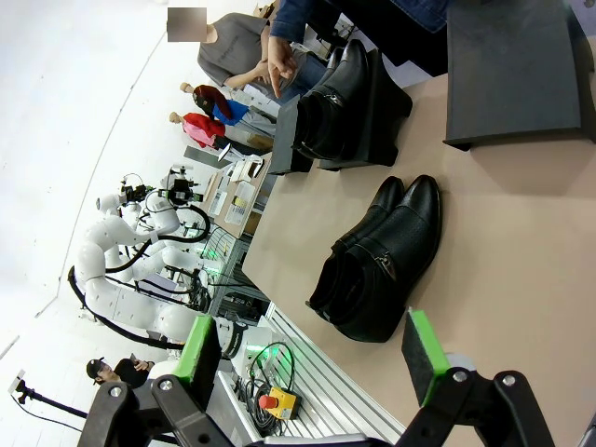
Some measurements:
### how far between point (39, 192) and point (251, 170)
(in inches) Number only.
95.9

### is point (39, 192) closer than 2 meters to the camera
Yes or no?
no

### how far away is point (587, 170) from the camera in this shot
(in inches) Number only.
10.9

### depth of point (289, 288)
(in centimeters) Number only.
85.1

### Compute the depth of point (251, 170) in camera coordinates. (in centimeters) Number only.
243.4

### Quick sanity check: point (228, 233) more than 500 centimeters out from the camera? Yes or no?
no

